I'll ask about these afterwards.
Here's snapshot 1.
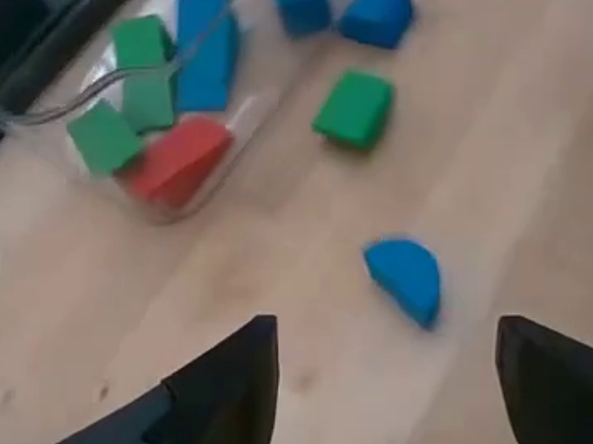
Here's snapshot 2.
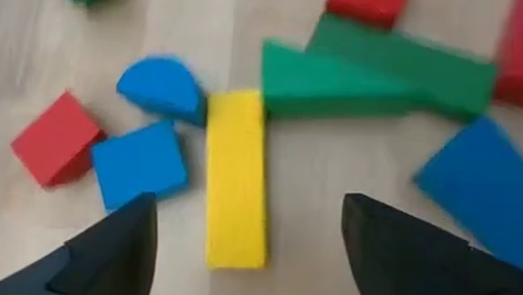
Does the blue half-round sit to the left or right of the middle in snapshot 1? Right.
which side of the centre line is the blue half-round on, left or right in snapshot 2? Left.
